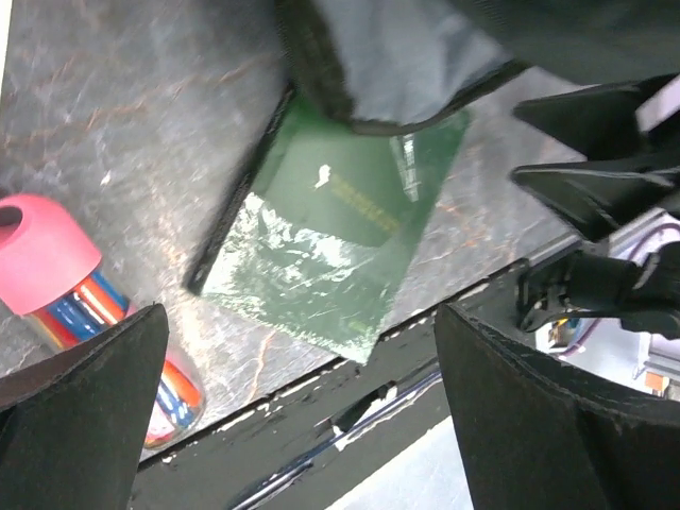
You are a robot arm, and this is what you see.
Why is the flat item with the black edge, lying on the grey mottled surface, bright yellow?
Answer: It is not yellow; it is green.
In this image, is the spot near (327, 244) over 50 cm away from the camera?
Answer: no
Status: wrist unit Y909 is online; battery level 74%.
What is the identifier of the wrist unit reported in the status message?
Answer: The identifier is Y909.
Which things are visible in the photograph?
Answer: Visible are a flat green item with a black edge, a clear container with a pink lid, black gripper parts, a grey and black item, and a grey mottled surface.
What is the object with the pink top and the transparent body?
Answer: It is a clear container with a pink lid, holding orange and blue items.
